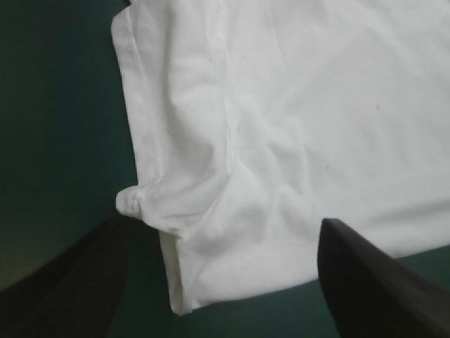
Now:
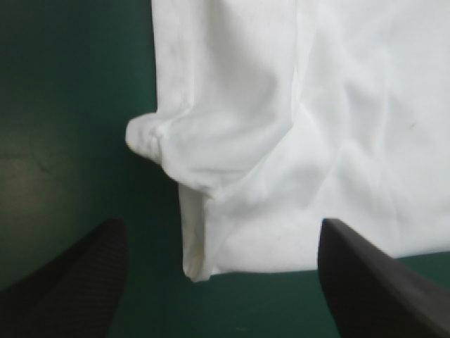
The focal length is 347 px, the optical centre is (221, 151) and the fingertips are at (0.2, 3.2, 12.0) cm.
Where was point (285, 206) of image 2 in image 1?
[243, 242]
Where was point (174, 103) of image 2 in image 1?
[150, 176]
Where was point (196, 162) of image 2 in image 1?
[165, 211]
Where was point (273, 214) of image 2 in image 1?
[235, 250]
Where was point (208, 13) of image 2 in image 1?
[165, 112]
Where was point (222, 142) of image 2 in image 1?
[182, 195]
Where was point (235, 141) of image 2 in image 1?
[190, 192]
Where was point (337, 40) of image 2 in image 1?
[257, 115]
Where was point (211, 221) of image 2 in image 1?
[183, 257]
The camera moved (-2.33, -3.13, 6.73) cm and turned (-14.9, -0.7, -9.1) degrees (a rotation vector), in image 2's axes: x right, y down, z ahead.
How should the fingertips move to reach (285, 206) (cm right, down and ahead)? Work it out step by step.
In image 1: (243, 242)
Lens distortion: small
Without the rotation = (243, 242) rotated by (14.9, 0.7, 9.1) degrees = (239, 153)
Disparity in y = 153 − 206 = -53 px
Pixels from centre = 153 − 151 = 2 px
Depth = (focal length × move down − pixels from centre × move ahead) ÷ disparity = (347 × (-3.13) − 2 × 6.73) ÷ (-53) = (-1086.11 − 13.46) ÷ (-53) = -1099.57 ÷ (-53) = 20.7 cm
Right of the camera = (x − centre x) × depth ÷ focal length = (285 − 221) × 20.7 ÷ 347 = 3.8 cm
Down from the camera = (y − centre y) × depth ÷ focal length = (206 − 151) × 20.7 ÷ 347 = 3.3 cm
From the fingertips = (right, down, depth) − fingertips = (3.8, 3.3, 20.7) − (0.2, 3.2, 12.0) = (3.6, 0.1, 8.7) cm
Between the fingers? no
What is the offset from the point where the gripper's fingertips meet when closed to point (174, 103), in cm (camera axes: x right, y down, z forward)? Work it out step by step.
In image 1: (150, 176)
Lens distortion: small
Without the rotation = (150, 176) rotated by (14.9, 0.7, 9.1) degrees = (157, 74)
Disparity in y = 74 − 103 = -29 px
Pixels from centre = 74 − 151 = -77 px
Depth = (focal length × move down − pixels from centre × move ahead) ÷ disparity = (347 × (-3.13) − (-77) × 6.73) ÷ (-29) = (-1086.11 − (-518.21)) ÷ (-29) = -567.9 ÷ (-29) = 19.6 cm
Right of the camera = (x − centre x) × depth ÷ focal length = (174 − 221) × 19.6 ÷ 347 = -2.7 cm
Down from the camera = (y − centre y) × depth ÷ focal length = (103 − 151) × 19.6 ÷ 347 = -2.7 cm
From the fingertips = (right, down, depth) − fingertips = (-2.7, -2.7, 19.6) − (0.2, 3.2, 12.0) = (-2.9, -5.9, 7.6) cm
Between the fingers? no
